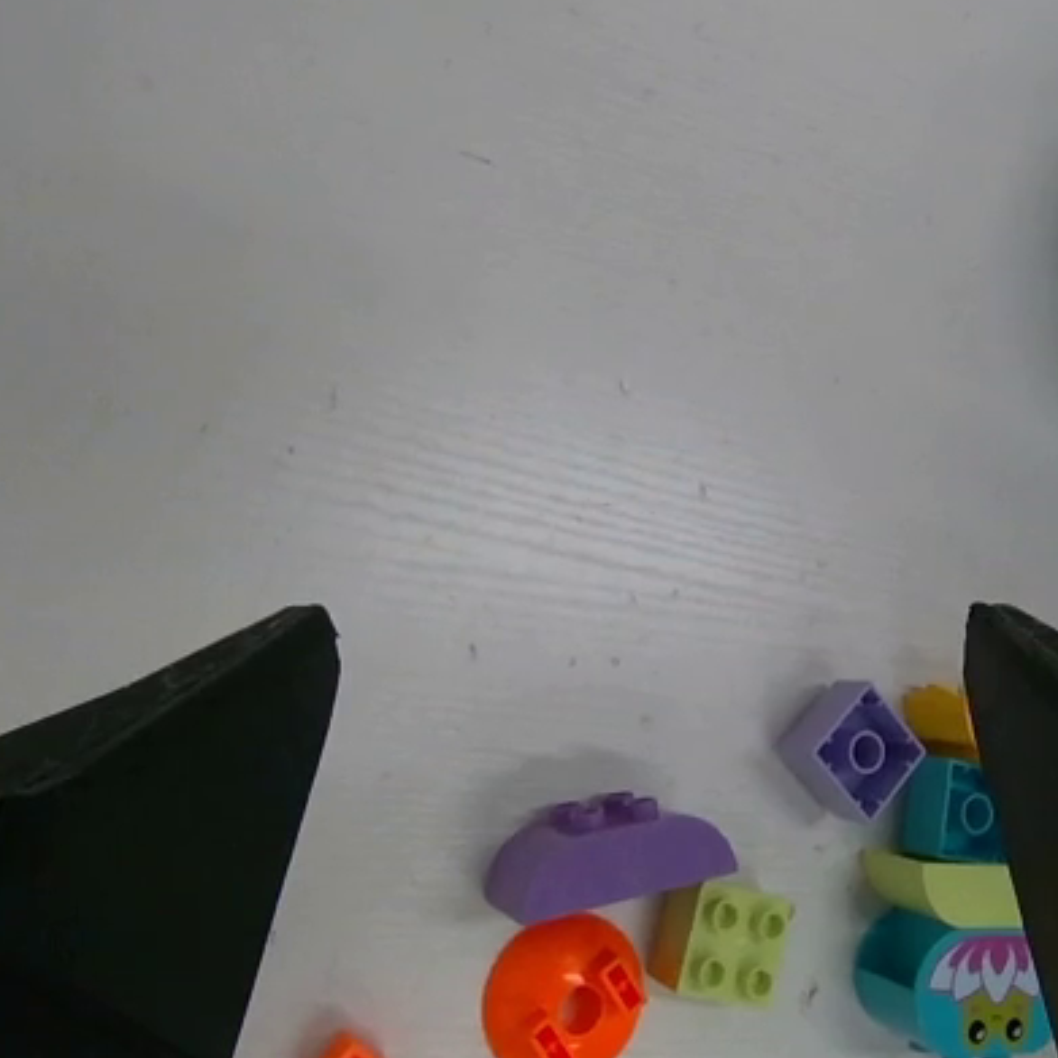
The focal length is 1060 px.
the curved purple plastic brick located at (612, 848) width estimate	2.8 cm.
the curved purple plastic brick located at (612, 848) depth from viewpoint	28.2 cm.
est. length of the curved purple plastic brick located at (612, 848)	6.3 cm.
